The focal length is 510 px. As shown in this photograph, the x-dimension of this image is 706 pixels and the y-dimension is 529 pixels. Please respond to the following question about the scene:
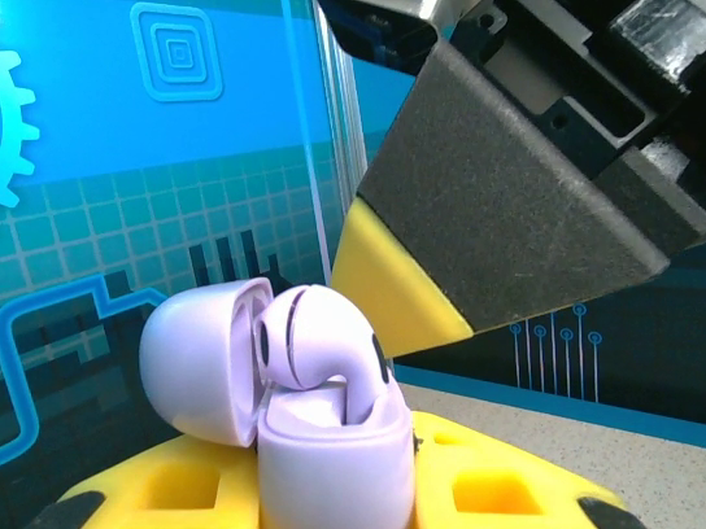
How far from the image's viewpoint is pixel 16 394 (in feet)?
1.600

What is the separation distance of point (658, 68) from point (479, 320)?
0.171ft

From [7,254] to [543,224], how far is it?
540 mm

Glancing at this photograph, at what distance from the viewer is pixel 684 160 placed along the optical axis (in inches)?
4.15

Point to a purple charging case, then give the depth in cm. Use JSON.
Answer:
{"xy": [334, 472], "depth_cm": 5.6}

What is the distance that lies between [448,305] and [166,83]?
61.3 cm

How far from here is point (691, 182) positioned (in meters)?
0.105

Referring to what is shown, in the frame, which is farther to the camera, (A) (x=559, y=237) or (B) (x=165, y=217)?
(B) (x=165, y=217)

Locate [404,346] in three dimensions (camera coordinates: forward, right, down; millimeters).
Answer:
(104, 10, 17)

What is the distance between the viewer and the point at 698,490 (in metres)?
0.522

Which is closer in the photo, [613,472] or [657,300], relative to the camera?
[613,472]

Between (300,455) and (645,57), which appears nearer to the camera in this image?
(300,455)

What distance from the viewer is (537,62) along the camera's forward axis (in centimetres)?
10.0

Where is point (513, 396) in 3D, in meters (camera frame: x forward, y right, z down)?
(0.762, 0.238, 0.195)

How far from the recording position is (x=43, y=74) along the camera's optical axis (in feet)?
1.638

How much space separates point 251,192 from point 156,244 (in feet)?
0.540

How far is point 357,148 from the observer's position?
0.830 metres

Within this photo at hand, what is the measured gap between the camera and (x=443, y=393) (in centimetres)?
78.3
